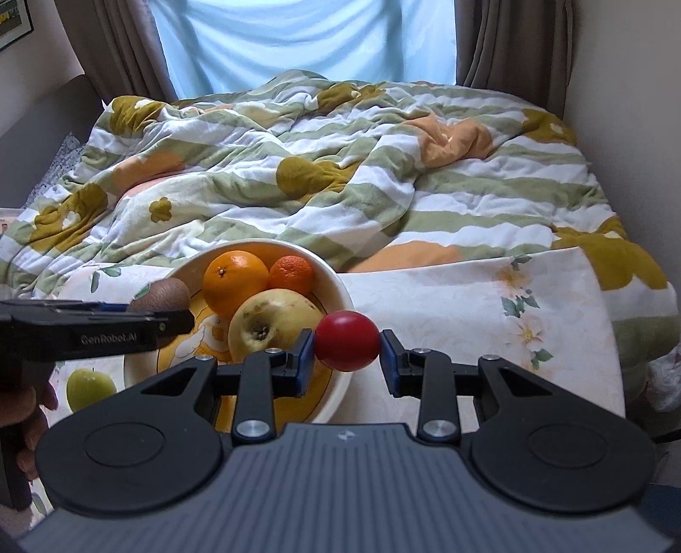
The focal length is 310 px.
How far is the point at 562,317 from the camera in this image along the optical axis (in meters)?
0.225

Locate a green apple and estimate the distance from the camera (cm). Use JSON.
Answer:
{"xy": [90, 388], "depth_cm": 18.6}

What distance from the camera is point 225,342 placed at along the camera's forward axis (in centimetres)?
24.7

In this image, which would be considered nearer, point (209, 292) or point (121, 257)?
point (209, 292)

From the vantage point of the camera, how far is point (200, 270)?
10.86 inches

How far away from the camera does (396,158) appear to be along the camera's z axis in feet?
2.013

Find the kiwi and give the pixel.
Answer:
(161, 295)

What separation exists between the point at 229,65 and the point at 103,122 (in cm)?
65.0

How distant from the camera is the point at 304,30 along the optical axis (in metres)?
1.058

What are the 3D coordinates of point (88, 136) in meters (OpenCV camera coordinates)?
(-1.215, -0.592, 1.047)

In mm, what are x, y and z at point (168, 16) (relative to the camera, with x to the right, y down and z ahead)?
(-812, -1129, 956)

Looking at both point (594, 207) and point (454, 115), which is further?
point (454, 115)

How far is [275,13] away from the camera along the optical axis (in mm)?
1001

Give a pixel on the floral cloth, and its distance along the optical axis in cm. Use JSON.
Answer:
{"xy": [468, 306], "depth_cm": 25.2}

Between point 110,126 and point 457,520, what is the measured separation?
4.084ft

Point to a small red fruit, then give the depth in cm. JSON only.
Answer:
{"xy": [347, 340], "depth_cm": 13.0}

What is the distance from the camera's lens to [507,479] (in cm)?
3.9

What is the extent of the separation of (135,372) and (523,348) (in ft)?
1.035

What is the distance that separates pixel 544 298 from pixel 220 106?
3.360 ft

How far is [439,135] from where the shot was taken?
0.688m

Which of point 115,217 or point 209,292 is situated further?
point 115,217
